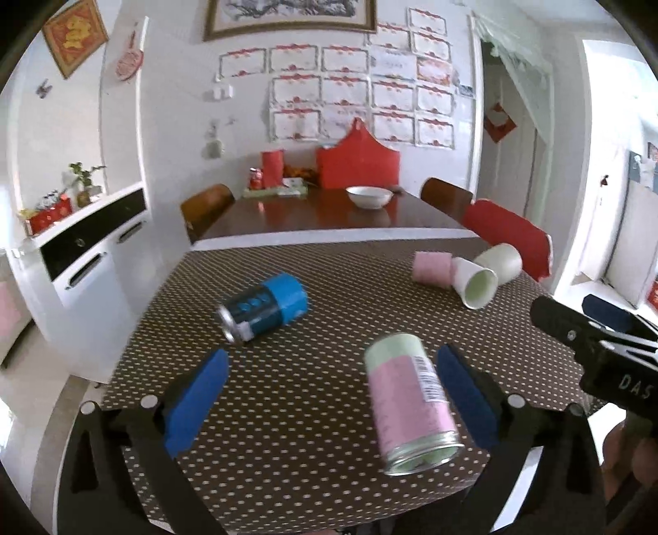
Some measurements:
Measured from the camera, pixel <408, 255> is 561 millimeters away.
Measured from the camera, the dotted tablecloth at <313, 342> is 337 millimeters away.
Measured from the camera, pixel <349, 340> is 340 millimeters away.
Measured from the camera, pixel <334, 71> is 1064 millimeters away.
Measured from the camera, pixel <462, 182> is 1470 millimeters away.
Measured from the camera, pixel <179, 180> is 1258 millimeters away.
